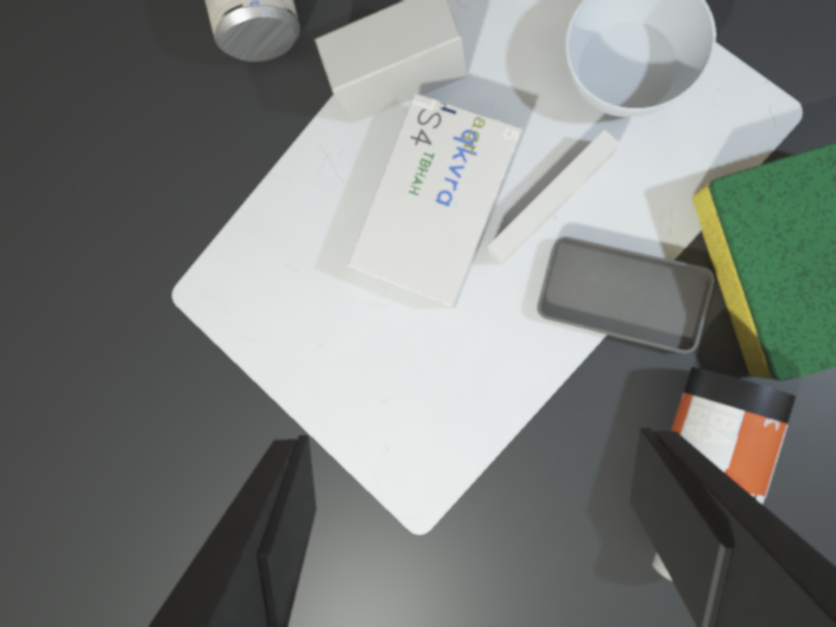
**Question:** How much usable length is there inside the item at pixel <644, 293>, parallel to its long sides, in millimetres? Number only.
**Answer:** 90

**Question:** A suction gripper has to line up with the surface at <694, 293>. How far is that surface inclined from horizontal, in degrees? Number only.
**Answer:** 0

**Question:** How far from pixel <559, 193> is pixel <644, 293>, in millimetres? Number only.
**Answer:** 79

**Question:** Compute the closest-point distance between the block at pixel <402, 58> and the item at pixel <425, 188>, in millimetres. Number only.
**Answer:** 7

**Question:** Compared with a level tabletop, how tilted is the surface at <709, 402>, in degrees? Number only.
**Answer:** 47

